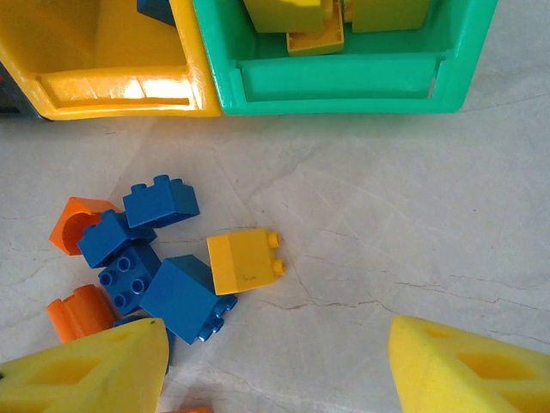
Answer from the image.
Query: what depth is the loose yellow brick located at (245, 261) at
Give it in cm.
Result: ~18.2 centimetres.
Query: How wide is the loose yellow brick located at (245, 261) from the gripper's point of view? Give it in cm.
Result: ~4.1 centimetres.
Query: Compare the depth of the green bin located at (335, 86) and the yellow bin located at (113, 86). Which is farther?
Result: The yellow bin.
